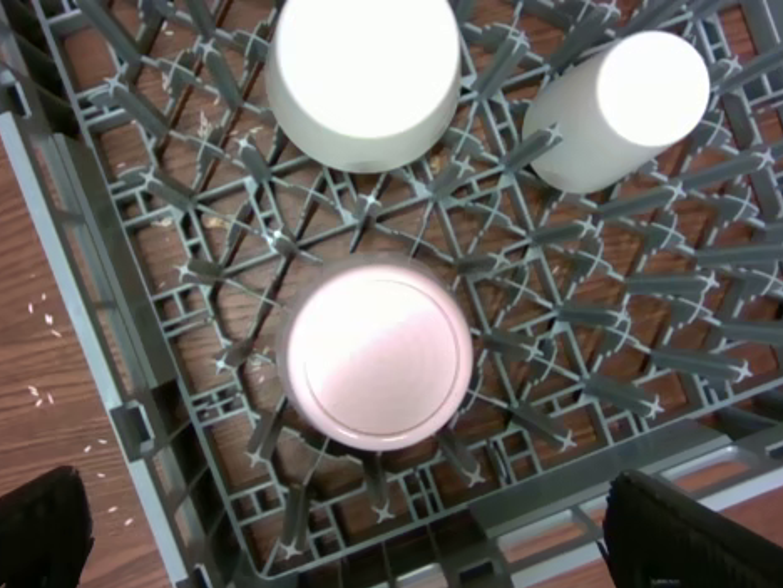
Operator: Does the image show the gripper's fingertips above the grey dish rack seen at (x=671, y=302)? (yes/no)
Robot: no
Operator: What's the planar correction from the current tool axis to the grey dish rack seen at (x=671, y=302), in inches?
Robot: right 8.8 in, down 3.3 in
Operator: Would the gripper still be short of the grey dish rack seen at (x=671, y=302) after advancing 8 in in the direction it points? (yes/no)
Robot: yes
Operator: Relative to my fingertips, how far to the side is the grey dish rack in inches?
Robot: right 8.8 in
